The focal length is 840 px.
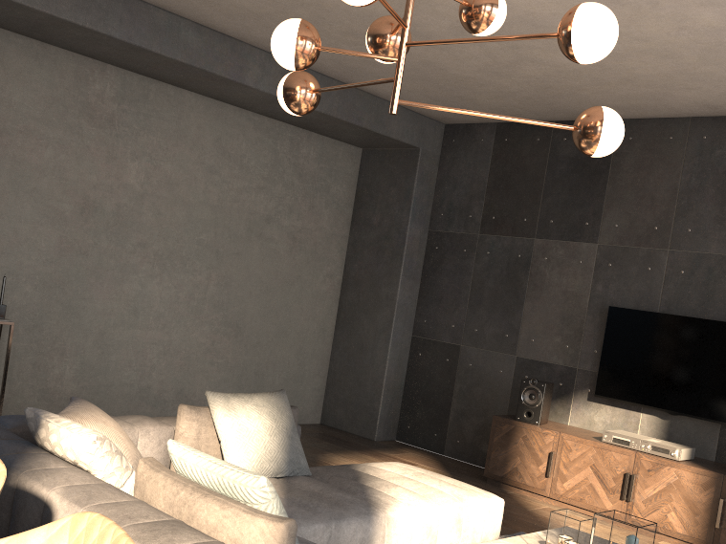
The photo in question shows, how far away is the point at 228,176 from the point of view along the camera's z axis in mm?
7219

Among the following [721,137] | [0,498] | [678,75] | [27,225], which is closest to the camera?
[0,498]

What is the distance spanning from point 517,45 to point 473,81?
1.03 m

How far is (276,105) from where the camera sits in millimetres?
6921

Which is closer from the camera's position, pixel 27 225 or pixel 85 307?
pixel 27 225

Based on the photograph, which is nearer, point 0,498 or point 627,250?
point 0,498

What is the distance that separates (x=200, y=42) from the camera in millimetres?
6010

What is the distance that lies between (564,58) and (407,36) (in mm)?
2656

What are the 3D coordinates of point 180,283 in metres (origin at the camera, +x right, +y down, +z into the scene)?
(-1.51, 0.10, 6.96)

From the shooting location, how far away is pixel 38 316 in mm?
6085

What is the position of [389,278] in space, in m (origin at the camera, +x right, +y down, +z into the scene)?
(0.25, 0.07, 7.94)

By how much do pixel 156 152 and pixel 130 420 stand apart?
10.3ft

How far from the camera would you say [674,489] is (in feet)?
18.8

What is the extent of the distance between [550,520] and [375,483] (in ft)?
3.41

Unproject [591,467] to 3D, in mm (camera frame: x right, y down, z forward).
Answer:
(1664, 1422, 6133)

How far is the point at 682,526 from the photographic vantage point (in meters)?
5.65

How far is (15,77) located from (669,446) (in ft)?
17.0

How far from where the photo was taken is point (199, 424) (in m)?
4.12

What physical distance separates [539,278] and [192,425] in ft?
13.0

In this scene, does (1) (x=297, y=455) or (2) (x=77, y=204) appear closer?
(1) (x=297, y=455)

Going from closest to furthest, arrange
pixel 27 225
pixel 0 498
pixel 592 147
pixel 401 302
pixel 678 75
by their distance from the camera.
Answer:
pixel 0 498 → pixel 592 147 → pixel 678 75 → pixel 27 225 → pixel 401 302

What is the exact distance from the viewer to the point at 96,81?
246 inches

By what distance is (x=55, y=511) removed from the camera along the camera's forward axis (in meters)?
2.67
